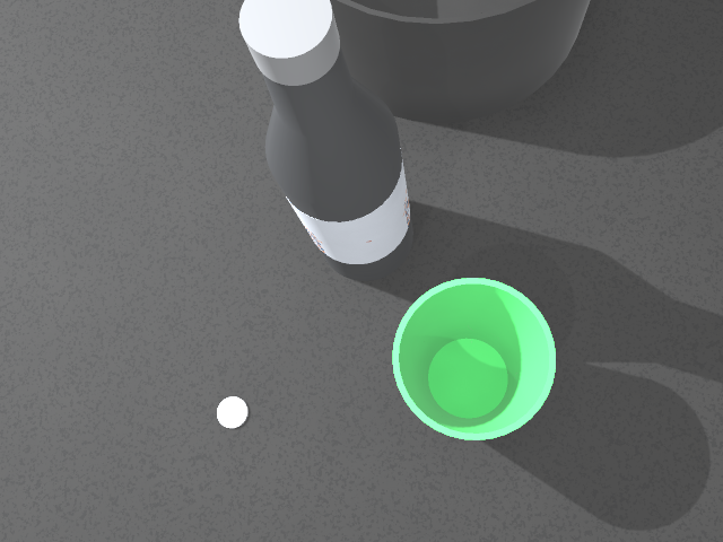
From the camera, how far is the cup at (473,358), in m? A rough figure will do. Answer: roughly 0.42 m
Which is at less depth: pixel (521,435) or the bottle at (330,139)? Answer: the bottle at (330,139)
What is the direct line distance between the cup at (473,358) and pixel (521,435), in m? A rough figure will do. Answer: roughly 0.05 m
Checking: how far is the coin at (232,412) from my camera right now, in m? A rough figure will do. Answer: roughly 0.43 m
